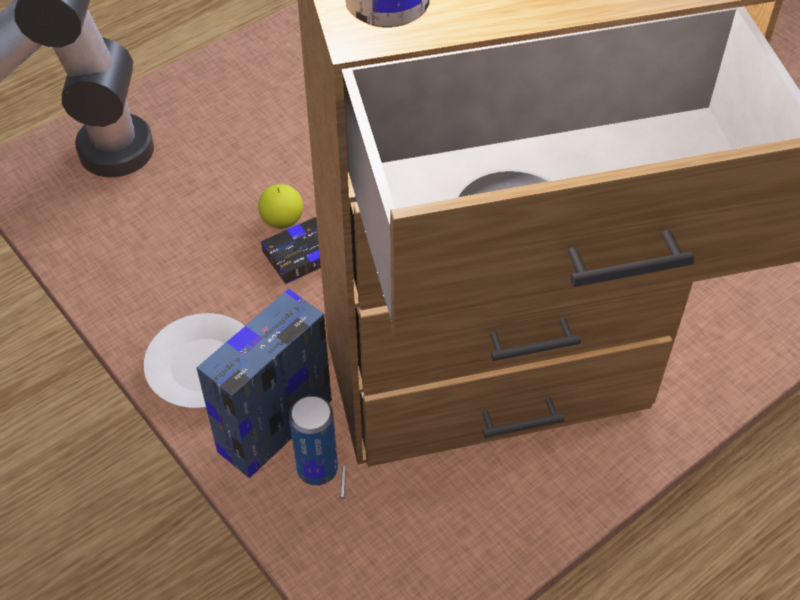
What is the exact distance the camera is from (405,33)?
3.223 ft

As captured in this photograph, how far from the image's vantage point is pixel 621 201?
35.87 inches

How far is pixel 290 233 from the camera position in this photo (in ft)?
5.545

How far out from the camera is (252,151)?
6.001 ft

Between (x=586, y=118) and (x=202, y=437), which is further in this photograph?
(x=202, y=437)

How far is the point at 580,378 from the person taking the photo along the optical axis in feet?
4.664

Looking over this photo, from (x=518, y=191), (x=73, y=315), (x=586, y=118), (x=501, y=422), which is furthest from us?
(x=73, y=315)

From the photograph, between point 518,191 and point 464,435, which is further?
point 464,435

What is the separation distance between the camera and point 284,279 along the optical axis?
1.656m

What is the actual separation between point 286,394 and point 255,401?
6.3 cm

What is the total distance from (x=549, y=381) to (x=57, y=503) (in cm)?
120.4

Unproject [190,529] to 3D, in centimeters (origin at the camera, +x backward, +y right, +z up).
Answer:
(-218.7, -39.7, -43.4)

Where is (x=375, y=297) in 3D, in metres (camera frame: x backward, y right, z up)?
(-1.199, -0.025, 0.003)

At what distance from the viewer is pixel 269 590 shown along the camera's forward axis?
83.15 inches

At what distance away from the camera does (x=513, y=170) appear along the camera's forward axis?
1065 mm

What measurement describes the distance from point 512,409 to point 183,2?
2092mm

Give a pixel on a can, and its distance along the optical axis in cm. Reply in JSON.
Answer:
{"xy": [314, 440], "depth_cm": 137.3}

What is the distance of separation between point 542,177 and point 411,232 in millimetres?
225
